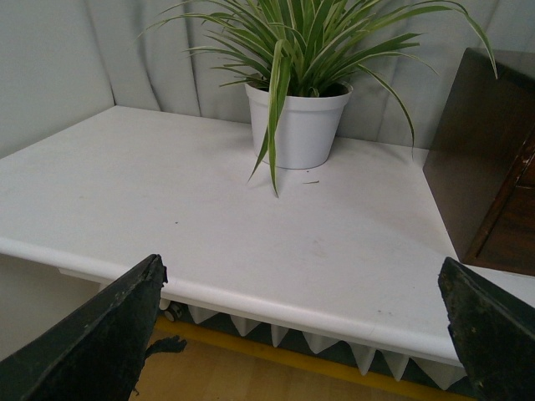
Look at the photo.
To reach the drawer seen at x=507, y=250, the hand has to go right.
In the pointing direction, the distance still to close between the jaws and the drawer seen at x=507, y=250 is 21.7 cm.
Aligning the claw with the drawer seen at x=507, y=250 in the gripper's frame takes 26.0 cm right and 16.3 cm down.
